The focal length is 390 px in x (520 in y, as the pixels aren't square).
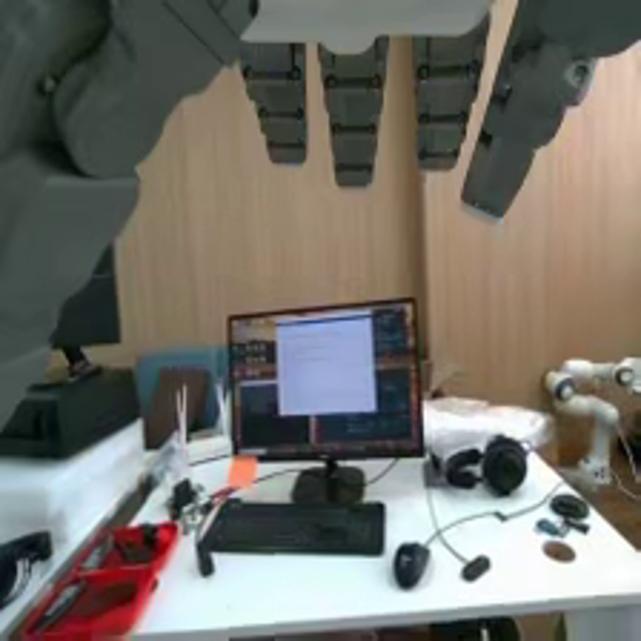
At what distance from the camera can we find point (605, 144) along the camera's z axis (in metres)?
2.480

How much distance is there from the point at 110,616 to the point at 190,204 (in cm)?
217.5

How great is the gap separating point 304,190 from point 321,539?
2.013m

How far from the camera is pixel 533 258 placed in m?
2.489

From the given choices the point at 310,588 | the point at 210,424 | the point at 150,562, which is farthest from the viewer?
the point at 210,424

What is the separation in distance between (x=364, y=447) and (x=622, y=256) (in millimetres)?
2418

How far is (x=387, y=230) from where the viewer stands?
263.4cm

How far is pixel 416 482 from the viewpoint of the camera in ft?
3.612

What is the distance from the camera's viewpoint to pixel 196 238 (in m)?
2.622

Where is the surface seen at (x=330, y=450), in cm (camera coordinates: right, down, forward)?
(1.6, 27.1, 107.2)

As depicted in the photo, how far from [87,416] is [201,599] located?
58.8 centimetres

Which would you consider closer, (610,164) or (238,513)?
(238,513)

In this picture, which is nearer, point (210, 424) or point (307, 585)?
point (307, 585)

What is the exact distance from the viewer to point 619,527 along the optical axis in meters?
2.250

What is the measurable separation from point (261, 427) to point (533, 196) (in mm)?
2189

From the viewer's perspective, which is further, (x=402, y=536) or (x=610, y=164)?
(x=610, y=164)

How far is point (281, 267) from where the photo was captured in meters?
2.646

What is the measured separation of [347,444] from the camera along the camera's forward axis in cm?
106.5

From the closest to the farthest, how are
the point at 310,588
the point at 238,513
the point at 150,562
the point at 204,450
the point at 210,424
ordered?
1. the point at 310,588
2. the point at 150,562
3. the point at 238,513
4. the point at 204,450
5. the point at 210,424

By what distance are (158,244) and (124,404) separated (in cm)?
155.5

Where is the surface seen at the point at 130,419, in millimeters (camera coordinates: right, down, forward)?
(-634, 246, 1272)

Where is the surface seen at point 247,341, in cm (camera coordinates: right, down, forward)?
(-22.1, 4.9, 112.4)

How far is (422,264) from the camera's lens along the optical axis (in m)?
2.629
